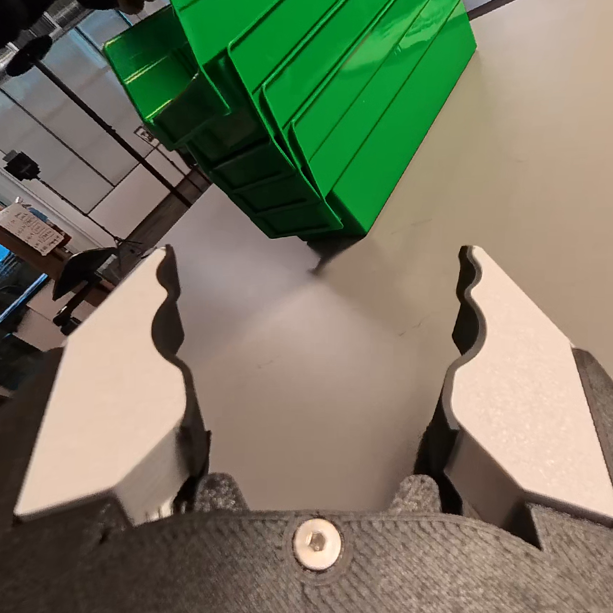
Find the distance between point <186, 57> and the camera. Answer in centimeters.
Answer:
About 28.0 cm
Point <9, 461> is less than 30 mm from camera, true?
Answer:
No
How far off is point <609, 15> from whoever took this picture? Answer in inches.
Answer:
About 10.4 in
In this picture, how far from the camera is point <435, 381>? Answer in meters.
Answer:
About 0.181 m
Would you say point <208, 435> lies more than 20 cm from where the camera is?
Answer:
Yes
